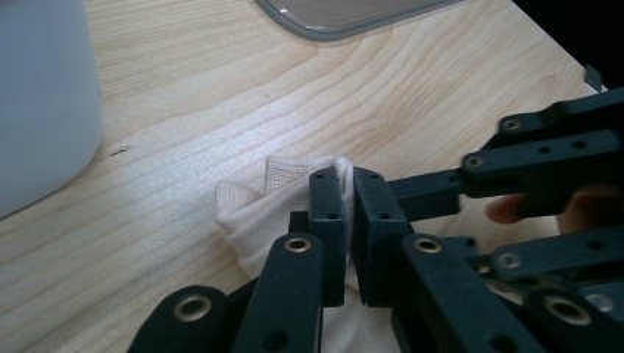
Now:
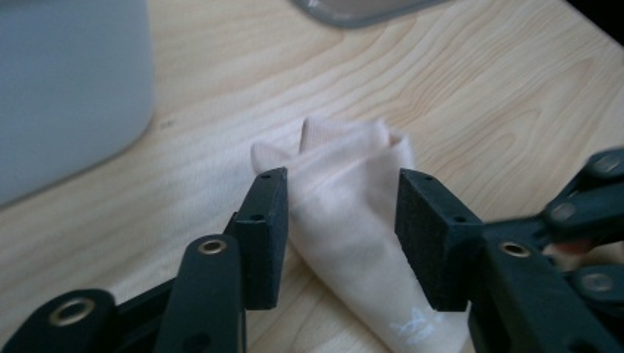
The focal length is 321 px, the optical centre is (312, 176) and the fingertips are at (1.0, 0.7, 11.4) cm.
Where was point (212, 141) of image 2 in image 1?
[173, 170]
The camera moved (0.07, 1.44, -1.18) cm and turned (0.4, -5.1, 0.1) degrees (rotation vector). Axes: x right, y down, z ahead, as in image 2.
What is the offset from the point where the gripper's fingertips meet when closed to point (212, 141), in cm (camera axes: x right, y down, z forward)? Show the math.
Same point in image 1: (173, 170)
Lens distortion: small
Corrected for the turn = (173, 170) rotated by (-0.4, 5.1, -0.1) degrees = (206, 173)
Disparity in y = 173 − 141 = 32 px
Pixels from centre = 173 − 176 = -3 px
Depth = (focal length × move down − pixels from centre × move ahead) ÷ disparity = (321 × 1.44 − (-3) × (-1.18)) ÷ 32 = (462.24 − 3.54) ÷ 32 = 458.7 ÷ 32 = 14.3 cm
Right of the camera = (x − centre x) × depth ÷ focal length = (212 − 312) × 14.3 ÷ 321 = -4.5 cm
Down from the camera = (y − centre y) × depth ÷ focal length = (141 − 176) × 14.3 ÷ 321 = -1.6 cm
Offset = (right, down, depth) − fingertips = (-4.5, -1.6, 14.3) − (1.0, 0.7, 11.4) = (-5.5, -2.3, 2.9) cm
Between the fingers? no
